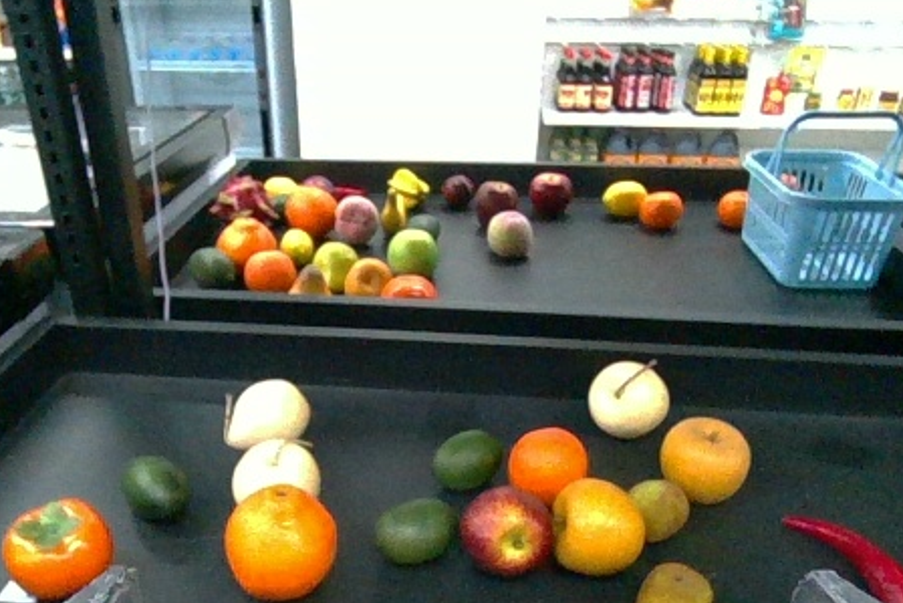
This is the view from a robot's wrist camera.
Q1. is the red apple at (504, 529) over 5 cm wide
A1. Yes

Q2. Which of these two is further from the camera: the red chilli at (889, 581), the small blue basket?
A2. The small blue basket

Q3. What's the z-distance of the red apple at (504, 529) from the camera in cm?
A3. 71.3 cm

